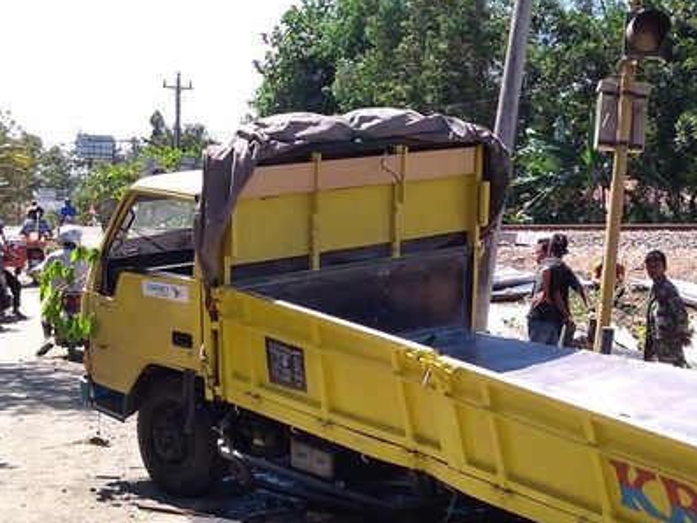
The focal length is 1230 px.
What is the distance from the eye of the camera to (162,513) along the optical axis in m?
7.97

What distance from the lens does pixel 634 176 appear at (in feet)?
118

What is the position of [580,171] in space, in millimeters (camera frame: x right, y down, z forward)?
(5977, -2342, 31520)

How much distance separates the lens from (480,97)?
125 ft

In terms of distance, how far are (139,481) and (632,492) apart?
435 cm

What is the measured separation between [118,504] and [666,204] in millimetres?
32780

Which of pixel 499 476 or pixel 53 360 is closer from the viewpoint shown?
pixel 499 476

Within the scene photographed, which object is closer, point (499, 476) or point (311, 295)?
point (499, 476)

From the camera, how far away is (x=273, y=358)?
7.44 meters

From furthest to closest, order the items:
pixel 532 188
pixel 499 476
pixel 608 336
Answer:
pixel 532 188, pixel 608 336, pixel 499 476

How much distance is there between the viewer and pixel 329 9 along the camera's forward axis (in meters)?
47.3

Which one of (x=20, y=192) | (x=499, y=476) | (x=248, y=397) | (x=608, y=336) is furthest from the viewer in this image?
(x=20, y=192)

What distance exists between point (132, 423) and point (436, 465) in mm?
5110

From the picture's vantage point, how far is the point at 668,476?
5.30 m

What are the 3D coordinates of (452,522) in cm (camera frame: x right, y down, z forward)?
(63, 160, 749)

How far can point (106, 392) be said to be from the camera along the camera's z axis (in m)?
8.92

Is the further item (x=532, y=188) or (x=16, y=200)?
(x=16, y=200)

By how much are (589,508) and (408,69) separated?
1332 inches

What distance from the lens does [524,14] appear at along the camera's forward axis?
1147 centimetres

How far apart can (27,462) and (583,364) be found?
166 inches

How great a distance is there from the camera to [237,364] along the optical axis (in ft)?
25.2

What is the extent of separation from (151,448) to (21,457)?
1.42 meters

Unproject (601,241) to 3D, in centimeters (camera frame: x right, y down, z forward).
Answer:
(429, -35, 2069)
